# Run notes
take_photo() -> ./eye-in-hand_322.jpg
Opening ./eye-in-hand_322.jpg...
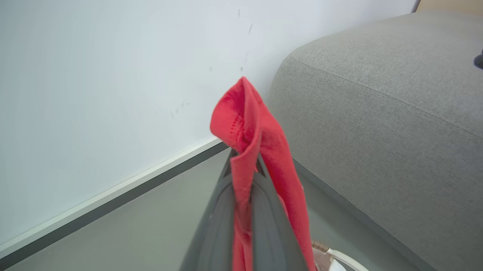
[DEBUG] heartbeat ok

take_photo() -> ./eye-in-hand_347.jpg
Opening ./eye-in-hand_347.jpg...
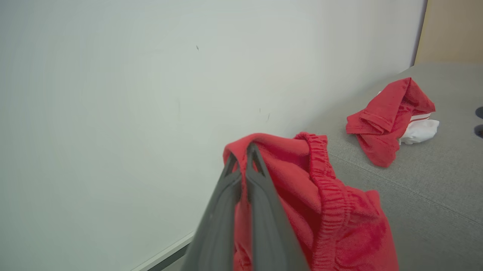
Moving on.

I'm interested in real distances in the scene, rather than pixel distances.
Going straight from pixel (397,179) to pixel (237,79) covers 433mm.
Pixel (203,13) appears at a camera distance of 394mm.
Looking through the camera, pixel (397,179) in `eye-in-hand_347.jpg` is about 346mm away.
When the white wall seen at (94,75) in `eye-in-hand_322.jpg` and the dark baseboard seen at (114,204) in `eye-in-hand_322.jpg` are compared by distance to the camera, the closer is the white wall.
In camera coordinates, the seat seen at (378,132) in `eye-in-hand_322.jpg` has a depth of 281mm.
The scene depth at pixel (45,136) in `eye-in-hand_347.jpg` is 316mm.
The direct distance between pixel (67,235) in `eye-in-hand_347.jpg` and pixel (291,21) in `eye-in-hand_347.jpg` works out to 803mm.
